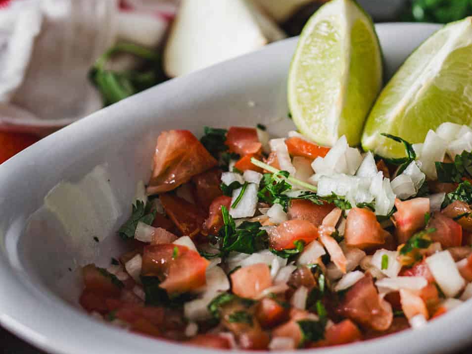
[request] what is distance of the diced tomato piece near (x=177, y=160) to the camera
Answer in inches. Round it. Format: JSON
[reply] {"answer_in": 18}
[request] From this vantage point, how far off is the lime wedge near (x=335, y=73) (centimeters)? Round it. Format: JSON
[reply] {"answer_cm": 46}
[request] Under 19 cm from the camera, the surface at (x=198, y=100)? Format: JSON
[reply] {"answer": false}
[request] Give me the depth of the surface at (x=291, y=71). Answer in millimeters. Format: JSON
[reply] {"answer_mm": 470}
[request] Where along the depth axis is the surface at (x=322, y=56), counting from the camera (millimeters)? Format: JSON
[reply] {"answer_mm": 465}
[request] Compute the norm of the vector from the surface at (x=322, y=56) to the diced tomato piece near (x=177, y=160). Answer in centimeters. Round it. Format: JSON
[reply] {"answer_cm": 6}
